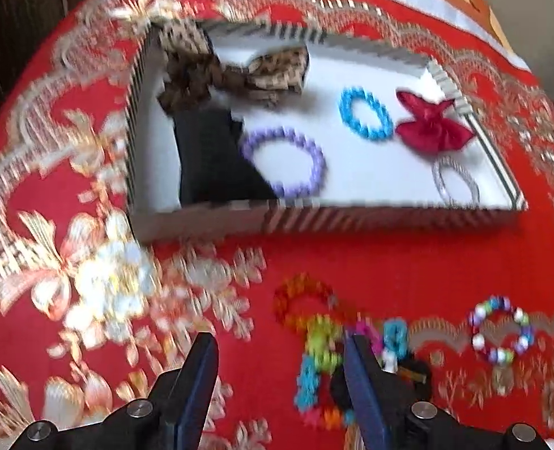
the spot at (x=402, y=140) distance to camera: 0.310 m
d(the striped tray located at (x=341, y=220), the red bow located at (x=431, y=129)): 0.165 m
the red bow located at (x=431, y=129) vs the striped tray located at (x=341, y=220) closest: the striped tray
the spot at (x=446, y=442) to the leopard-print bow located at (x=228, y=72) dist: 0.278 m
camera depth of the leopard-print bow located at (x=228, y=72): 0.264 m
